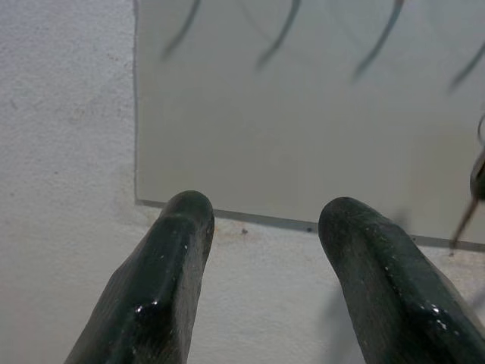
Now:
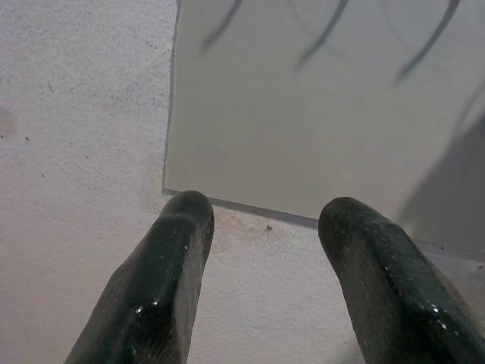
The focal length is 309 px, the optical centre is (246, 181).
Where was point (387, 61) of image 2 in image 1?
[343, 60]
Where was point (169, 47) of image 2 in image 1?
[130, 58]
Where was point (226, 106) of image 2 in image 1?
[192, 113]
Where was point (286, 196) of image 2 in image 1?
[258, 198]
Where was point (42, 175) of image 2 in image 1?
[12, 194]
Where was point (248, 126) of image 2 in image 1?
[214, 131]
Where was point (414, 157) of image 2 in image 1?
[378, 152]
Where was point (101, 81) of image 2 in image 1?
[64, 96]
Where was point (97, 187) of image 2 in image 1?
[69, 202]
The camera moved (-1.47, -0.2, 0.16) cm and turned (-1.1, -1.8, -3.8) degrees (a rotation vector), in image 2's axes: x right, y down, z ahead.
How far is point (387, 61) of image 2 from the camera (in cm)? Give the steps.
Same point in image 1: (343, 60)
Lens distortion: small
Without the rotation = (343, 60) rotated by (1.1, 1.8, 3.8) degrees = (363, 59)
Disparity in x = 363 - 387 = -24 px
Pixels from centre = 363 - 246 = 117 px
Depth = (focal length * move right - pixels from centre * move ahead) / disparity = (309 * (-1.47) - 117 * 0.16) / (-24) = (-454.23 - 18.72) / (-24) = -472.95 / (-24) = 19.7 cm
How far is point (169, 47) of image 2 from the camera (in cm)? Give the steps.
Same point in image 1: (130, 58)
Lens distortion: small
Without the rotation = (130, 58) rotated by (1.1, 1.8, 3.8) degrees = (149, 45)
Disparity in x = 149 - 169 = -20 px
Pixels from centre = 149 - 246 = -97 px
Depth = (focal length * move right - pixels from centre * move ahead) / disparity = (309 * (-1.47) - (-97) * 0.16) / (-20) = (-454.23 - (-15.52)) / (-20) = -438.71 / (-20) = 21.9 cm
